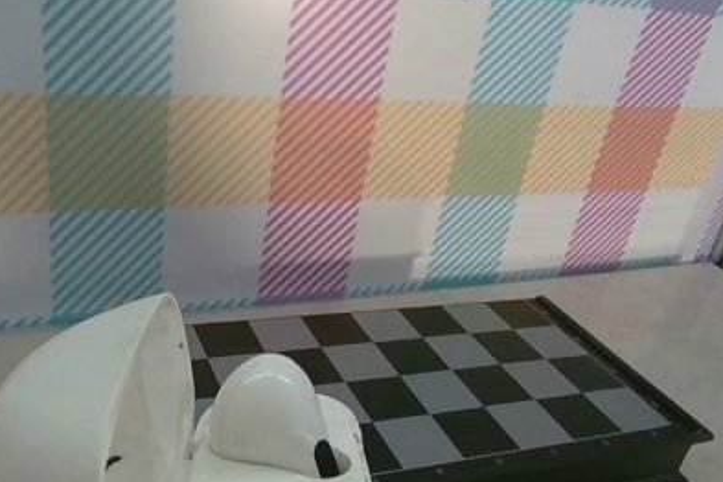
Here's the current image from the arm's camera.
> Am I right that the seated earbud is wider than 30 mm?
No.
> Camera-to-seated earbud range?
Depth: 81 mm.
